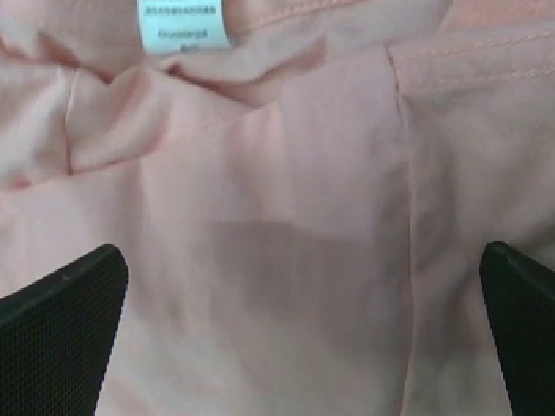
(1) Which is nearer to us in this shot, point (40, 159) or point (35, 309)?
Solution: Point (35, 309)
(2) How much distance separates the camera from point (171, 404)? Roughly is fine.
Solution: Roughly 0.18 meters
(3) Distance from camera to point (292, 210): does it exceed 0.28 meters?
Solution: No
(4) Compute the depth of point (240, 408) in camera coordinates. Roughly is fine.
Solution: Roughly 0.17 meters
